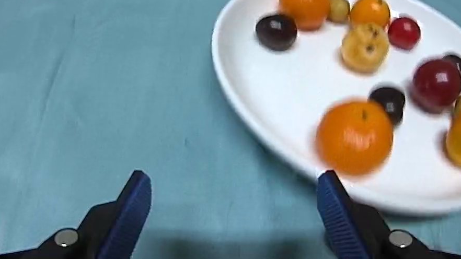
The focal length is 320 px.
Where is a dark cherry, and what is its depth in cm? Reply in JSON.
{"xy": [275, 30], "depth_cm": 24.1}
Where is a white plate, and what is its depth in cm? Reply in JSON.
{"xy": [280, 94], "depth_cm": 22.1}
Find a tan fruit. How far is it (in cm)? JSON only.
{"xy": [365, 47], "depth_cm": 22.6}
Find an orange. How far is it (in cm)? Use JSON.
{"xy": [353, 141], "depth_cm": 15.8}
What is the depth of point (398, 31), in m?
0.262
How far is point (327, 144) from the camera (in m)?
0.164
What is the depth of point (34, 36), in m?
0.253
